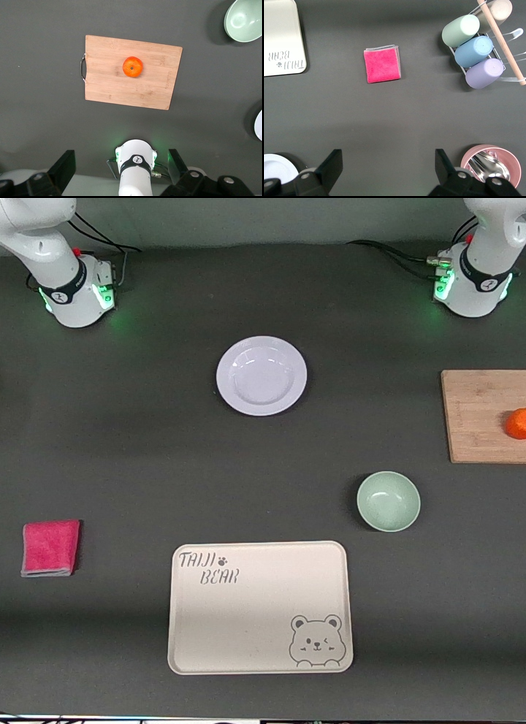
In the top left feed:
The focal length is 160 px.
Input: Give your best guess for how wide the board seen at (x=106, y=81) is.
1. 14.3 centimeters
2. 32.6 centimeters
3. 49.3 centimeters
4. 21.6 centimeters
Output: 2.
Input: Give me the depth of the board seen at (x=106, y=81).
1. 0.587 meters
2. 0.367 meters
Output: 1.
